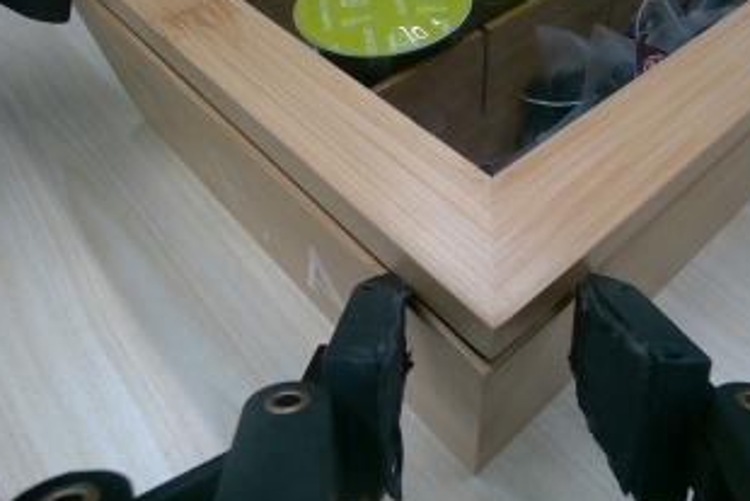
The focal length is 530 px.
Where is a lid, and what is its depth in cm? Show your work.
Location: (364, 22)
Opposite edges: (296, 22), (460, 22)
Size in the image = 460 - 296 = 164 px
True size: about 4.8 cm
Depth = focal length * true size / size in the image = 530 * 4.8 / 164 = 15.5 cm
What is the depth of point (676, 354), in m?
0.07
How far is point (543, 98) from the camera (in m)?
0.19
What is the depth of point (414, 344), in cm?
10.7
